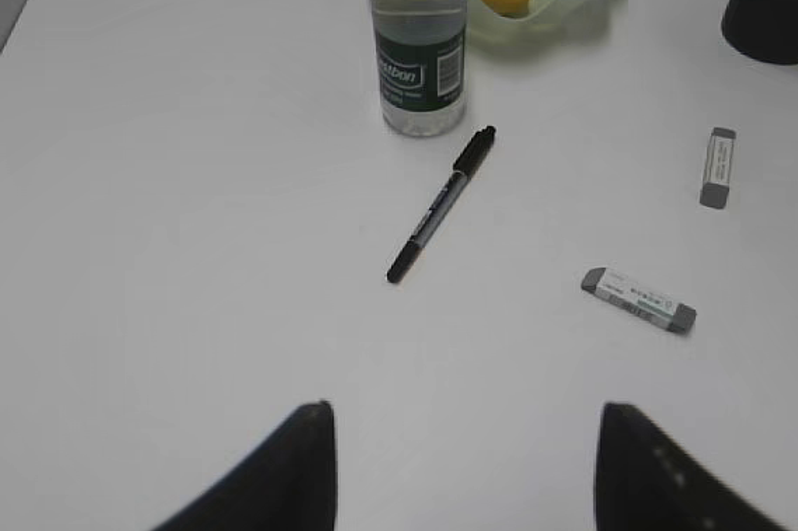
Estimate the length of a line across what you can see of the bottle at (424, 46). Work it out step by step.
True size ≈ 5.4 cm
Opposite edges: (376, 46), (463, 46)
Size in the image = 463 − 376 = 87 px
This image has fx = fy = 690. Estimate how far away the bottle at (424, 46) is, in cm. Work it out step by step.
Distance = focal length × true size / size in the image = 690 × 5.4 / 87 = 42.8 cm
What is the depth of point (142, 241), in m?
0.423
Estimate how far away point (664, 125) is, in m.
0.489
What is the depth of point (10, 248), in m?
0.419
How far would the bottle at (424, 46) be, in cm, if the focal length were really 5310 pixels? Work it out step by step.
Distance = focal length × true size / size in the image = 5310 × 5.4 / 87 = 329.6 cm
